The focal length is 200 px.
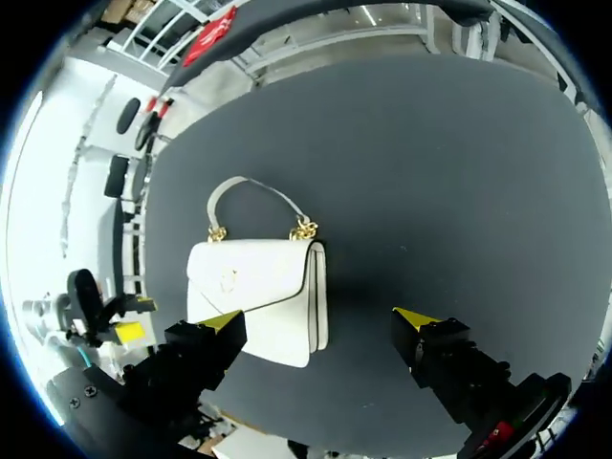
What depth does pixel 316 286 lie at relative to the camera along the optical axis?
0.21 metres

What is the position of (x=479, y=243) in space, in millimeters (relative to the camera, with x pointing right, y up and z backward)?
(179, -7, -170)

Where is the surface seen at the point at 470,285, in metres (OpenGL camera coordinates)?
(0.169, -0.053, -0.170)

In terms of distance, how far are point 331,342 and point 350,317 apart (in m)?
0.04

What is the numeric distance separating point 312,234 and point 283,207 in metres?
0.06

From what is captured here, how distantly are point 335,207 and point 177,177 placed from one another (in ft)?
1.29

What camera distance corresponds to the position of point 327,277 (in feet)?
0.76

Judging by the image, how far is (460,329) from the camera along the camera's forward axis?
6.7cm

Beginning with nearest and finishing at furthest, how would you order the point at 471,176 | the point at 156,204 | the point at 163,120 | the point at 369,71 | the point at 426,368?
the point at 426,368 → the point at 471,176 → the point at 369,71 → the point at 156,204 → the point at 163,120

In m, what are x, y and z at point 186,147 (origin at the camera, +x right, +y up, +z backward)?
(-0.313, 0.215, -0.380)

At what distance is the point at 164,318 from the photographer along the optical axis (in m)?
0.38

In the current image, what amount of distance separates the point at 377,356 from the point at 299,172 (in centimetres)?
25.0

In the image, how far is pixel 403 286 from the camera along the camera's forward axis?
0.20 m

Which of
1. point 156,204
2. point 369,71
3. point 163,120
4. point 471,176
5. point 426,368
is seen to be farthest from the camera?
point 163,120

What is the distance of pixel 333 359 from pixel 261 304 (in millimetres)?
118

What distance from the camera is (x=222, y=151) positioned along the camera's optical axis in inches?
12.66

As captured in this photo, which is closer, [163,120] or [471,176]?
[471,176]

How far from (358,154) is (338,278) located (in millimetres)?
151

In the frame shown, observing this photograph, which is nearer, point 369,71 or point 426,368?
point 426,368

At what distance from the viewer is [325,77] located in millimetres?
257

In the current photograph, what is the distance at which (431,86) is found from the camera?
19.5cm

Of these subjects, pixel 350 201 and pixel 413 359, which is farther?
pixel 350 201

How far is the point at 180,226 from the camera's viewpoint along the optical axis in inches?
13.99
